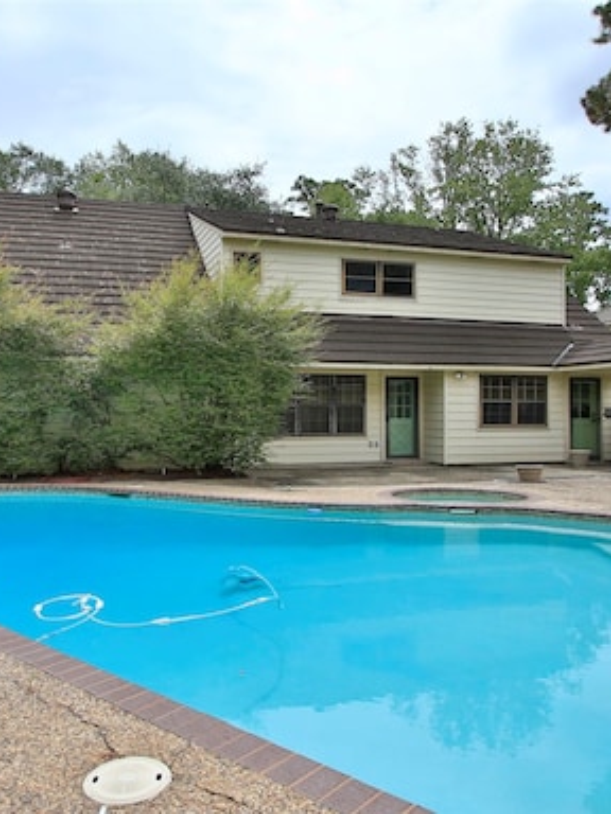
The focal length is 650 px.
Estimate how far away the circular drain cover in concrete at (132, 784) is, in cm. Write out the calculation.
Edges: (82, 791), (171, 770)
Actual size ≈ 33.1 cm
Apparent size = √((171 - 82)² + (791 - 770)²) = 91 px
Depth = focal length × actual size / apparent size = 650 × 33.1 / 91 = 236.4 cm
